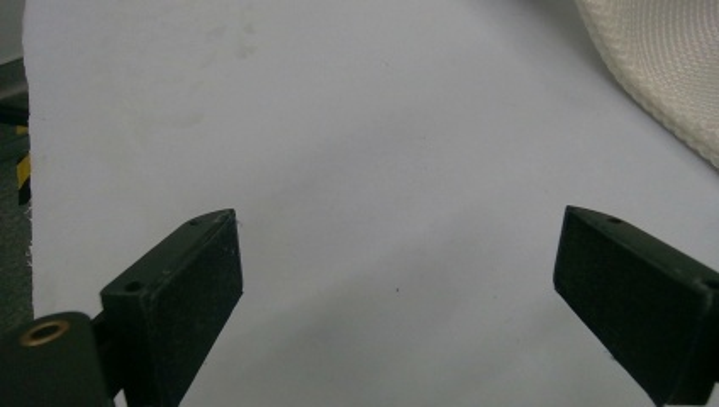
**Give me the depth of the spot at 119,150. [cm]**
17.8 cm

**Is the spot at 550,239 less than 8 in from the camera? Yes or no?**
Yes

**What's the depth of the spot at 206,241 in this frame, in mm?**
79 mm

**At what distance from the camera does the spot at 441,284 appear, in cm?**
13.3 cm

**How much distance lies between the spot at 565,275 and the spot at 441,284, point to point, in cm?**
4.9 cm

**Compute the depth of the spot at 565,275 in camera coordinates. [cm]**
9.0 cm

